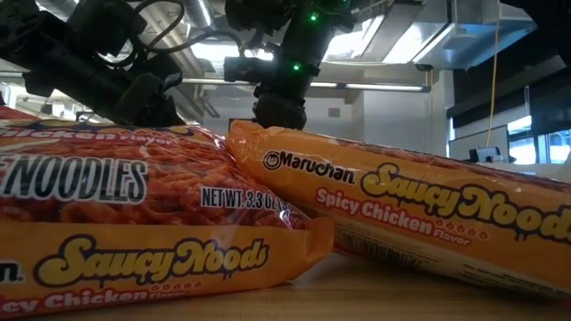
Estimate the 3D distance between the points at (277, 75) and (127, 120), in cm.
17.5
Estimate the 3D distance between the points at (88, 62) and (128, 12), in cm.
7.5
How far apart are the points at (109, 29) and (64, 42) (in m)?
0.054
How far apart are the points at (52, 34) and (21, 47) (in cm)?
3.9
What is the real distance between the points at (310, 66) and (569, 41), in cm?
33.7
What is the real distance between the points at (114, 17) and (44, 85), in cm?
11.9
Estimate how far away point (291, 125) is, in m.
0.307
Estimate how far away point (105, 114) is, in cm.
35.6
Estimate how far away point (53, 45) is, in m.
0.364
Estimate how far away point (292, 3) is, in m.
0.352
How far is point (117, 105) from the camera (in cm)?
28.7
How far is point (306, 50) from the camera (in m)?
0.347
